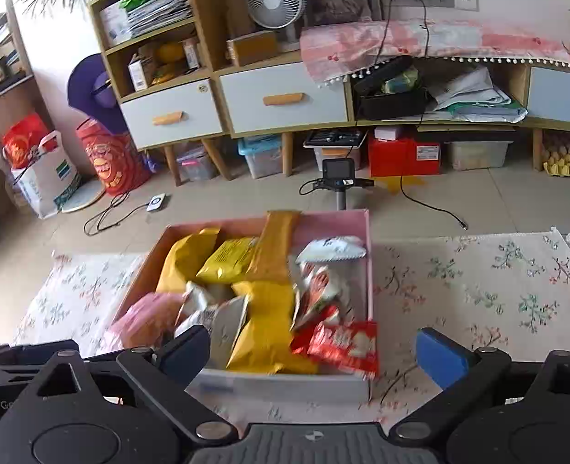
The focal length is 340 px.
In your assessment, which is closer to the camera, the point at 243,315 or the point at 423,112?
the point at 243,315

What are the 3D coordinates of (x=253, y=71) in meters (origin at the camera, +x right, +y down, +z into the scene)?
(-0.098, -0.461, 0.906)

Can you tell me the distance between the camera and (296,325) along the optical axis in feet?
0.858

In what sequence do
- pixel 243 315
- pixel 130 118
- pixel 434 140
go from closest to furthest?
pixel 243 315 → pixel 434 140 → pixel 130 118

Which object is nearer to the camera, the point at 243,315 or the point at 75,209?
the point at 243,315

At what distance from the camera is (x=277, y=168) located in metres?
1.177

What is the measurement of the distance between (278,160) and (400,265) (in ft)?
2.848

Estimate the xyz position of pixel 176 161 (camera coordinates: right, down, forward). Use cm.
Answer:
(-41.4, -26.8, 123.2)

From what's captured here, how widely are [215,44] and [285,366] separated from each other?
38.56 inches

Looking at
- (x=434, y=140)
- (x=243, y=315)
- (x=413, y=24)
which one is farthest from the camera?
(x=434, y=140)

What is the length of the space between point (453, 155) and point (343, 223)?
0.800 meters

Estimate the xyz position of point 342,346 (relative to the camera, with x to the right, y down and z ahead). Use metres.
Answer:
(0.039, 0.080, 0.226)

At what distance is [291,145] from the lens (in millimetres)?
1091

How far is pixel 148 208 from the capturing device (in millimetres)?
1194

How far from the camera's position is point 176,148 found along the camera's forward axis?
1.212m

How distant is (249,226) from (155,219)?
0.863 metres

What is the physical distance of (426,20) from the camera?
0.820 meters

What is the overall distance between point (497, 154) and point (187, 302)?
1059 millimetres

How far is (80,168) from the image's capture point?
1579 mm

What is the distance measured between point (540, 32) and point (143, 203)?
1615mm

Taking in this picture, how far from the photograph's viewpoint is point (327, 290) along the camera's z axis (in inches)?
10.46

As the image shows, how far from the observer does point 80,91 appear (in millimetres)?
1038

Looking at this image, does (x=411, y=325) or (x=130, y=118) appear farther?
(x=130, y=118)
